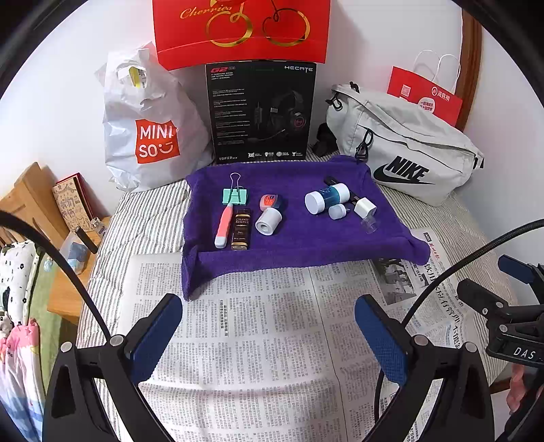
please estimate depth for the pink-and-white pen at (224, 224)
1) 31.1 cm 2) 59.2 cm
=> 1) 31.1 cm
Depth check: which is nearer the camera, the black headset box at (261, 112) or the Miniso bag at (149, 129)?
1) the black headset box 2) the Miniso bag
=> 2) the Miniso bag
i need the depth for the spot at (331, 92)
1) 19.7 cm 2) 28.4 cm 3) 59.6 cm 4) 41.2 cm
=> 4) 41.2 cm
Find the depth of the dark lighter at (241, 228).
1) 30.6 cm 2) 50.2 cm
=> 1) 30.6 cm
What depth would a depth sensor at the camera report for the blue-white bottle at (328, 197)?
1) 16.3 cm 2) 8.3 cm 3) 63.6 cm 4) 32.2 cm
=> 4) 32.2 cm
what is distance of the grey Nike bag at (408, 149) to the camera
1) 32.7 cm 2) 15.6 cm
=> 1) 32.7 cm
Please tell me the depth of the white cylinder at (268, 221) as seen from the camera.
1) 29.5 cm 2) 15.4 cm
=> 1) 29.5 cm
Tell me the distance from the viewpoint to the green binder clip at (235, 195).
1) 35.0 cm 2) 16.9 cm
=> 1) 35.0 cm
